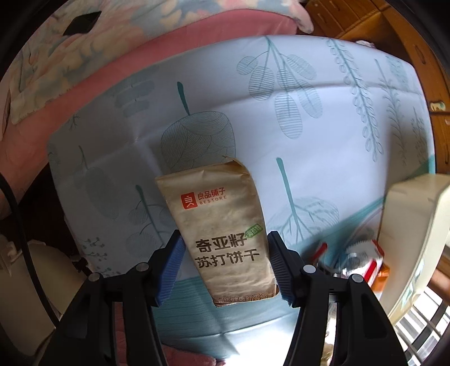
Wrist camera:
1. how wide the brown paper cracker packet at <225, 230> is? [cm]
5.0
2. The brown paper cracker packet at <225, 230> and the pale tablecloth at <323, 146>: which is further from the camera?
pale tablecloth
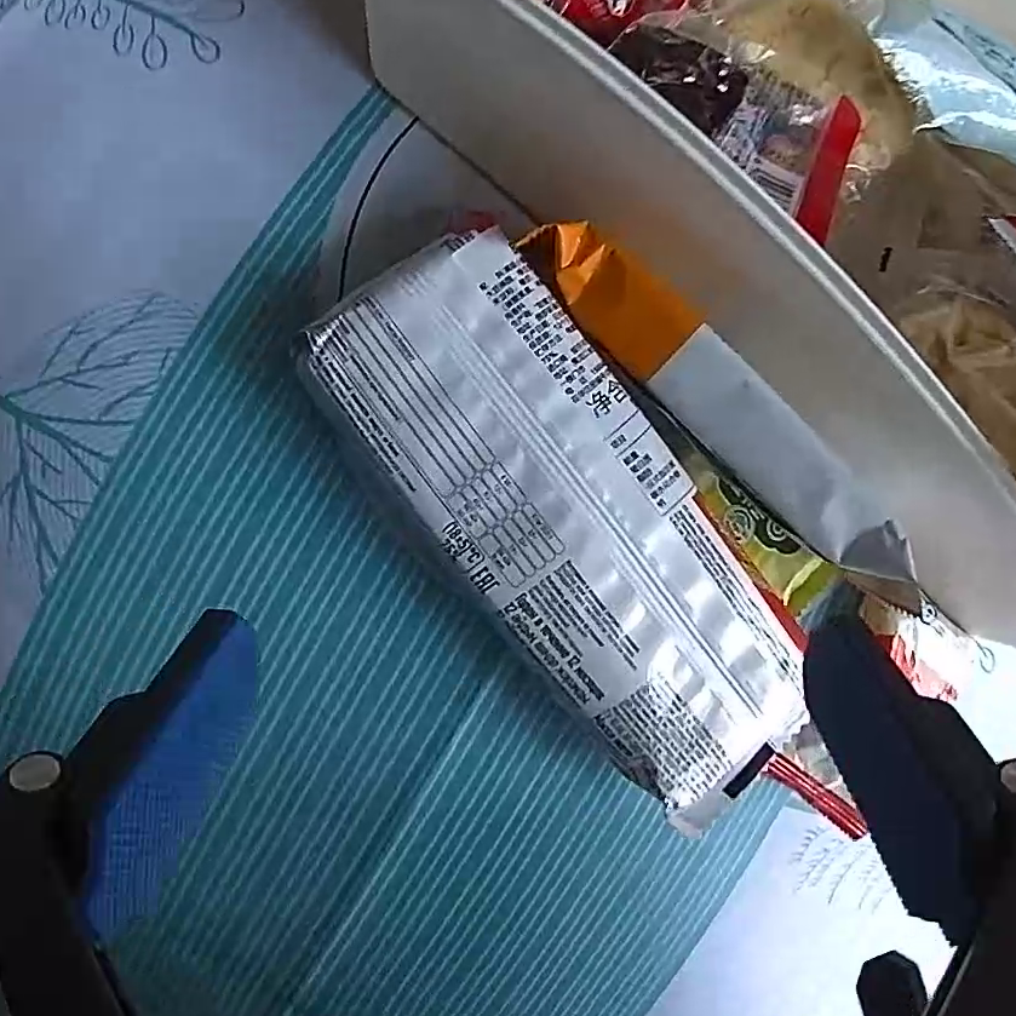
3. how wide the long silver packet at <529, 497> is? [cm]
5.4
